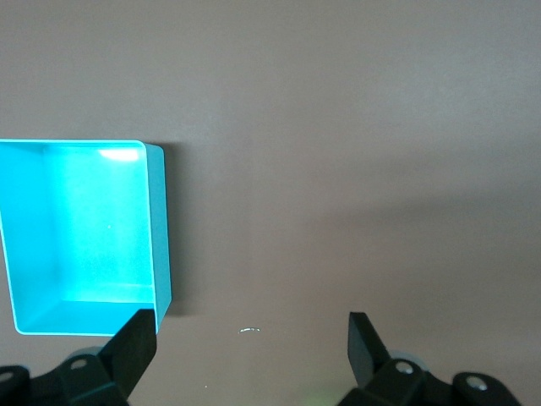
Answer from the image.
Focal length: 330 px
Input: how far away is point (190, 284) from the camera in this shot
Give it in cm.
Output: About 62.8 centimetres
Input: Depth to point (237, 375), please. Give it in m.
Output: About 0.665 metres
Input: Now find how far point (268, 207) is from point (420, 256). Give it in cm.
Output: About 29.7 centimetres
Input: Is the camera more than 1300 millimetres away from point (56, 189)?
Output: Nope
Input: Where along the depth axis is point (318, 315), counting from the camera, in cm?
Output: About 63.5 centimetres
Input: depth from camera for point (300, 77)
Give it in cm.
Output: About 54.9 centimetres
